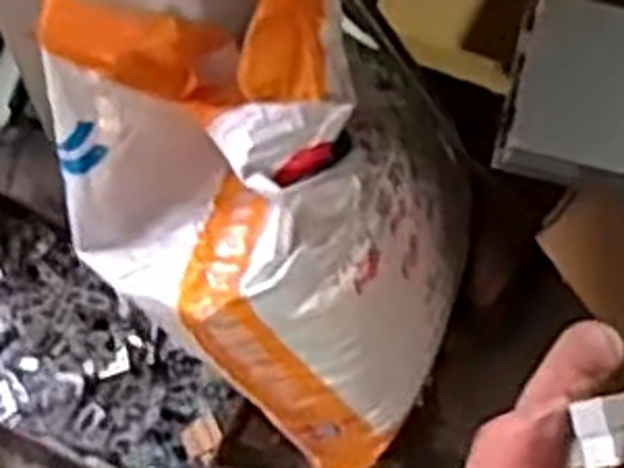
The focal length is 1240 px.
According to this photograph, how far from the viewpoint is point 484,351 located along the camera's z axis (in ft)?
5.043

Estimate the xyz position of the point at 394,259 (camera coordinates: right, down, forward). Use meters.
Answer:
(0.082, 0.025, 1.216)

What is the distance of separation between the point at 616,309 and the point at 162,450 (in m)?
0.564

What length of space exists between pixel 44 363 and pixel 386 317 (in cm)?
45.2

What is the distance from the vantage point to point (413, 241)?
49.26 inches

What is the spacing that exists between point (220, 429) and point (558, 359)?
111.1 cm

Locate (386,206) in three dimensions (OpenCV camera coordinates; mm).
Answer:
(70, -26, 1162)

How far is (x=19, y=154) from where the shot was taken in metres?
1.624

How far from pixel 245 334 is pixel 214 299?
0.056 meters

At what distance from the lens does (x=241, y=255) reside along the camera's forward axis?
1141 mm

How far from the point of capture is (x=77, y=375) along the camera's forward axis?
4.841 ft

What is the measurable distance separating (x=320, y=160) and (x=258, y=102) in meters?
0.074

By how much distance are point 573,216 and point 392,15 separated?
390 mm

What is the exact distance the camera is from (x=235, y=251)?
3.759 ft

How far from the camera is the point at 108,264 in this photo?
1184 mm

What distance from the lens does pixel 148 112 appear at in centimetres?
113.2

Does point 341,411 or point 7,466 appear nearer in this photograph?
point 341,411

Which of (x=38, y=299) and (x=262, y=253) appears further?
(x=38, y=299)

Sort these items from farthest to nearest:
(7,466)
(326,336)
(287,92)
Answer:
(7,466) → (326,336) → (287,92)

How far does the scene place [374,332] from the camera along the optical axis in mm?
1259

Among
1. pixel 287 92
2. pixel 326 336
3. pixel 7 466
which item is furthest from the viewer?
pixel 7 466

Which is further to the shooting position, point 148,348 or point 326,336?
point 148,348

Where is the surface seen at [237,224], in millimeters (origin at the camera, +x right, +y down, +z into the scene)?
(-70, -9, 1156)
